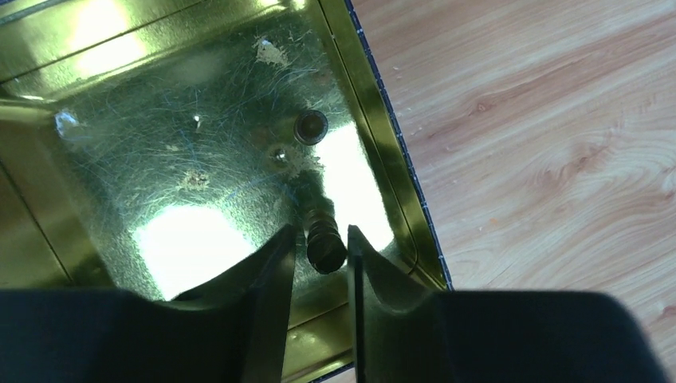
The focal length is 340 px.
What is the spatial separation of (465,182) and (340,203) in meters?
0.072

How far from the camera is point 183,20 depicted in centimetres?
15.9

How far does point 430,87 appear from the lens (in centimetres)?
18.3

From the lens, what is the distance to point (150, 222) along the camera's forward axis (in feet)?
0.564

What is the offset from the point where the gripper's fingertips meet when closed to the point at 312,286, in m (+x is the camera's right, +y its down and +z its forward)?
(-0.006, 0.033, 0.037)

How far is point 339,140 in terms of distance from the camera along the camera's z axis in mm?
177

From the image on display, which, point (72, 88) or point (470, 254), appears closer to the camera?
point (72, 88)

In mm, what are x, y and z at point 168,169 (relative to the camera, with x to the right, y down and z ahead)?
(-82, -10, 169)

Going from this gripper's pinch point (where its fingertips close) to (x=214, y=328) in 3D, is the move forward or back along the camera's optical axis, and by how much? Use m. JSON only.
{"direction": "back", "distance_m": 0.100}

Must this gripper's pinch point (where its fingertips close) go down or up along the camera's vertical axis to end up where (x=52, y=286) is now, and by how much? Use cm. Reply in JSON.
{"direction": "down", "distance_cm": 2.5}

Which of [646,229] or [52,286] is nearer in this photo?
[52,286]

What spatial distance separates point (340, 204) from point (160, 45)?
0.116m

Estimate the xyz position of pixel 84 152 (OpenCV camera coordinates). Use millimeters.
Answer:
(-121, -18, 164)

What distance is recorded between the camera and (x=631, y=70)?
0.637ft

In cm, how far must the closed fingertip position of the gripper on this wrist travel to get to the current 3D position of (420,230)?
5.4

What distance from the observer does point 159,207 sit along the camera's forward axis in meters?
0.171

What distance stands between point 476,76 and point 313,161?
9.9cm

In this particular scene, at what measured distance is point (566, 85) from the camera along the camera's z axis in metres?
0.191

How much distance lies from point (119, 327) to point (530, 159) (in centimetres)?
21.1

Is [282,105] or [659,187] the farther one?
[659,187]

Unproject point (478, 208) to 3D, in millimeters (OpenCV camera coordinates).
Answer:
(82, 11, 195)

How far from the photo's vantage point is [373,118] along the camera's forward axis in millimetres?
166

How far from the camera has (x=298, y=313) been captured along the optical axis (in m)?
0.187

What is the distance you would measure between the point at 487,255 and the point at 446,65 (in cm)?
11.1

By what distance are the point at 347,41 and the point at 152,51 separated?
3.63 inches
